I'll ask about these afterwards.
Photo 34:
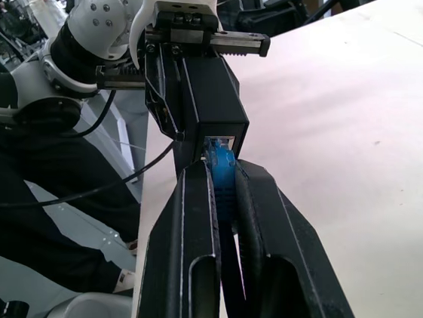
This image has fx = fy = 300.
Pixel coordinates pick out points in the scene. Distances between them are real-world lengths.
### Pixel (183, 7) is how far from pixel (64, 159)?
It comes to 0.773 meters.

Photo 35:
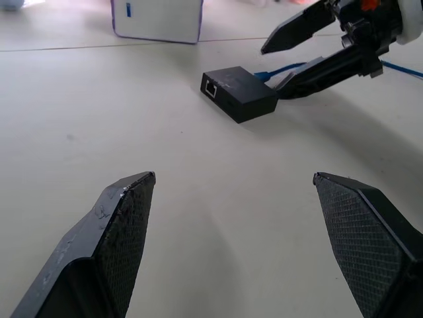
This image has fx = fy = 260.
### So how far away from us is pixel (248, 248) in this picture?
0.130 meters, roughly.

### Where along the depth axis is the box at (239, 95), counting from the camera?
0.211 meters from the camera.

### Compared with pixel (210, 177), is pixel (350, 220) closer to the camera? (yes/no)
yes

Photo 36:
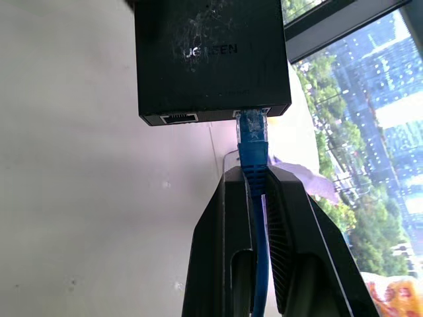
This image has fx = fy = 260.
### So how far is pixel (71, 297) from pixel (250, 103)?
It's about 0.161 meters.

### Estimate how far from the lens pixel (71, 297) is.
Maybe 0.160 meters.

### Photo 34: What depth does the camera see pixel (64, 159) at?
Close to 0.816 meters.

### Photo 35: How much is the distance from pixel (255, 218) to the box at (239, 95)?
Approximately 0.108 meters.

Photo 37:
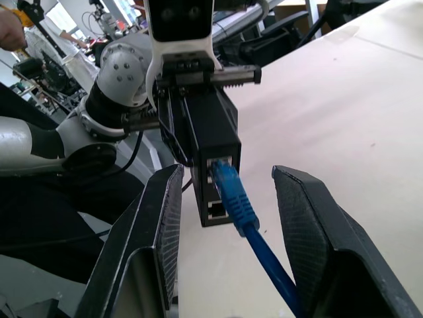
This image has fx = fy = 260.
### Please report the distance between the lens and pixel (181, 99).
That's 0.151 meters.

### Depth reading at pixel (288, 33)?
Pixel (288, 33) sits about 1.090 meters away.

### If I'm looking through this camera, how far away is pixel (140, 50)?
Around 0.234 meters.

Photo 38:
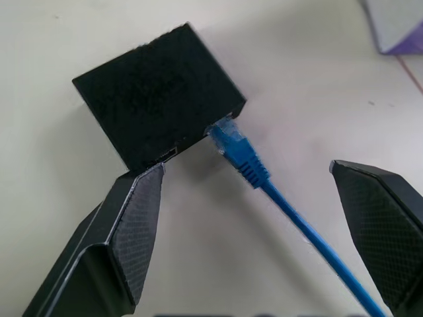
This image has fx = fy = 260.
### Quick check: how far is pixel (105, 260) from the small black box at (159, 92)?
About 0.068 meters.

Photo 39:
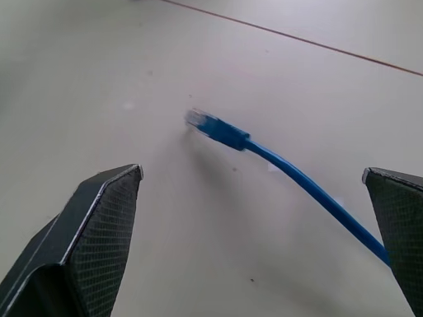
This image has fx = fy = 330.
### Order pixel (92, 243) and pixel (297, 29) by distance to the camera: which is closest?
pixel (92, 243)

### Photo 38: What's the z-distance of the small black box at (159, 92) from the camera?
Approximately 0.105 meters.

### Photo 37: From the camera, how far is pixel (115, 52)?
Roughly 0.237 meters from the viewpoint.

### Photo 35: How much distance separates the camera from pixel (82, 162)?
Roughly 0.153 meters from the viewpoint.

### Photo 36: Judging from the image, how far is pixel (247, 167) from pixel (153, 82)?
Around 0.044 meters, point to point.

